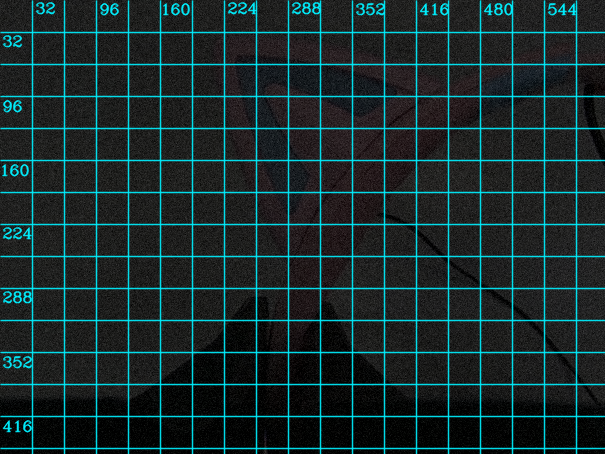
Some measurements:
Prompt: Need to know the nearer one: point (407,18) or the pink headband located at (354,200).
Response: the pink headband located at (354,200)

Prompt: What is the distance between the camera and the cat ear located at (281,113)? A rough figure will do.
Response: about 12 centimetres

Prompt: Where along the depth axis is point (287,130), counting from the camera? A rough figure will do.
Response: about 12 centimetres

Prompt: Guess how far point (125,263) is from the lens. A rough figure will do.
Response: about 33 centimetres

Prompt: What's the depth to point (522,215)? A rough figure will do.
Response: about 34 centimetres

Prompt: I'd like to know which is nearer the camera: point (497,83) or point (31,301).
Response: point (497,83)

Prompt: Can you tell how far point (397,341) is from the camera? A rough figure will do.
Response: about 34 centimetres

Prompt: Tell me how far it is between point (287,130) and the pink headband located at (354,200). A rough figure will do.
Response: about 2 centimetres

